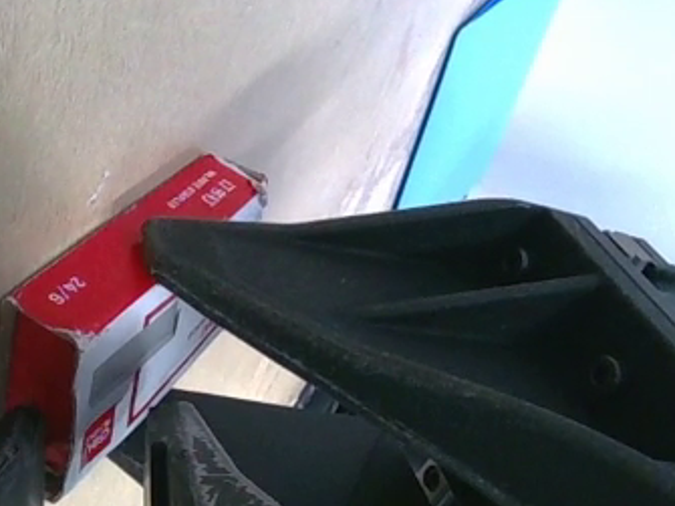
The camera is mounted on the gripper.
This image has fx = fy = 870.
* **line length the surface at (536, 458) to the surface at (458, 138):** 41.3 cm
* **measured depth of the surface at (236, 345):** 28.0 cm
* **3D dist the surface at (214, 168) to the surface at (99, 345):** 5.7 cm
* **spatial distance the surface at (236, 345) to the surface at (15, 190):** 16.5 cm
